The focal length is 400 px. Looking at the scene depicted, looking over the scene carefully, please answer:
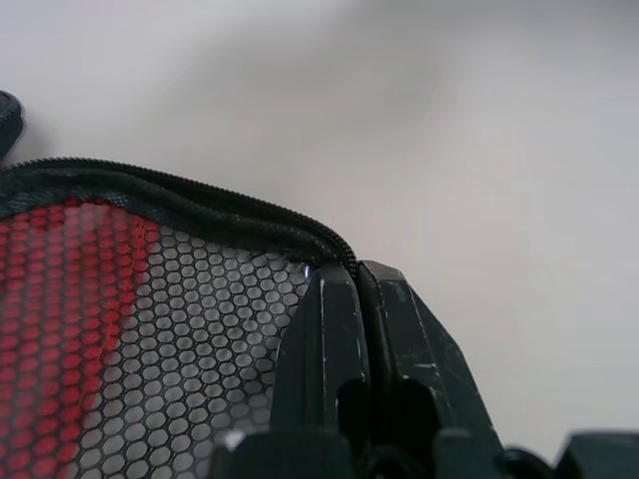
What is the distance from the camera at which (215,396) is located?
8.5cm

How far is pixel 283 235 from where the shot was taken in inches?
4.07

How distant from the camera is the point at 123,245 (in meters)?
0.104

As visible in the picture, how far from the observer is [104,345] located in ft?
0.293

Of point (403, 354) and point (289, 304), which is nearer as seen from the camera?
point (403, 354)

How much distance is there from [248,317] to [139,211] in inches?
1.76

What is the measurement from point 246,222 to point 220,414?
4.8cm

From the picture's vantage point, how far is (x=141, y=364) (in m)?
0.090

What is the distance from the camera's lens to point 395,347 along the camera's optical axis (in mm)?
63

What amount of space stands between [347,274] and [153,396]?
0.050 meters

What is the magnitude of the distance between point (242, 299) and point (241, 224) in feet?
0.067

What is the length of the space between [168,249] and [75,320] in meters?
0.028

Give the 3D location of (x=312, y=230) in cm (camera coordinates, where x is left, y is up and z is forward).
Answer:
(0.2, 0.4, 10.3)

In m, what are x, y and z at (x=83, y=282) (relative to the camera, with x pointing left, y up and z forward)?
(0.058, -0.010, 0.097)

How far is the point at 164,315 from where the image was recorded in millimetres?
98

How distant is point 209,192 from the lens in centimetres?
10.9

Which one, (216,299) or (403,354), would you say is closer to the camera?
(403,354)

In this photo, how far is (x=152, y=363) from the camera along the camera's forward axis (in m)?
0.090

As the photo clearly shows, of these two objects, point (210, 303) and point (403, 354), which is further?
point (210, 303)

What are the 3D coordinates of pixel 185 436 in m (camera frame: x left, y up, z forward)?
(0.027, -0.039, 0.079)

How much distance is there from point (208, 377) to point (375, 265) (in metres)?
0.045
